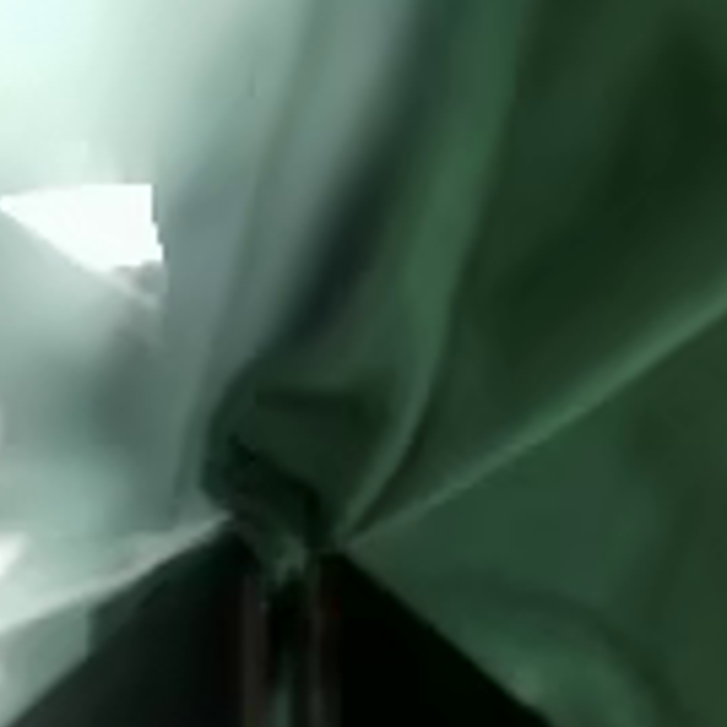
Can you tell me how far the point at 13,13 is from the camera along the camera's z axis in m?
0.109

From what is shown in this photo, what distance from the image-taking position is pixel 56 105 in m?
0.116

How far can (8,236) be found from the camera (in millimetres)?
120

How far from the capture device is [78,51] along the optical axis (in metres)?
0.114

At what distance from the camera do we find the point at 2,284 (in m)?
0.122

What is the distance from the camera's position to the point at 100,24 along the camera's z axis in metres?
0.114

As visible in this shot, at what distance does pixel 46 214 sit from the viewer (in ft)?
0.397

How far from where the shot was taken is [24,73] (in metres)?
0.112

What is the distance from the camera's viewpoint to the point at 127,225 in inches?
5.07
